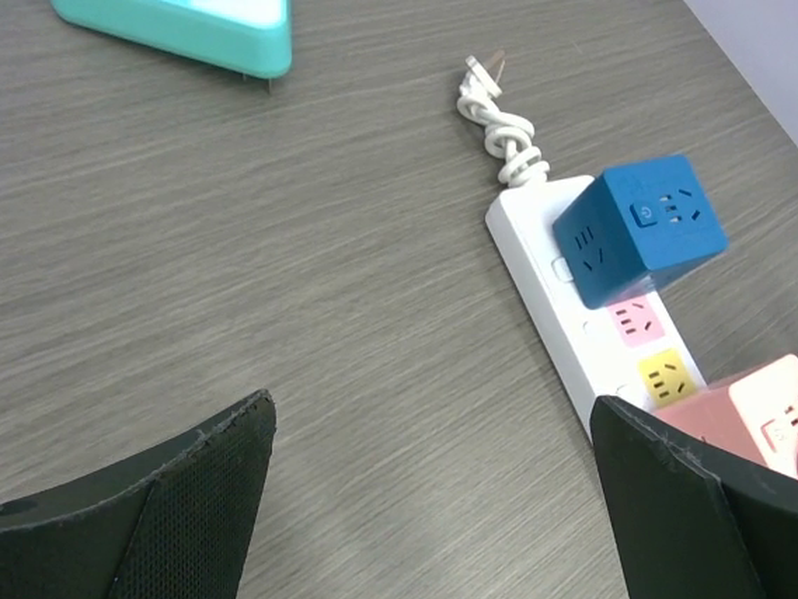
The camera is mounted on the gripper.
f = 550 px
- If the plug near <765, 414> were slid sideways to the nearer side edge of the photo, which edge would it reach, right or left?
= right
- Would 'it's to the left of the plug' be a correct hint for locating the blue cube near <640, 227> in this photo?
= yes
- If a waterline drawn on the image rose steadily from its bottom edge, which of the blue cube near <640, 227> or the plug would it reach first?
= the plug
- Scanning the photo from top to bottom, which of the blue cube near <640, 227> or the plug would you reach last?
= the plug
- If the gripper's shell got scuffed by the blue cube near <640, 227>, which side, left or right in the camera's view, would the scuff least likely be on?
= left
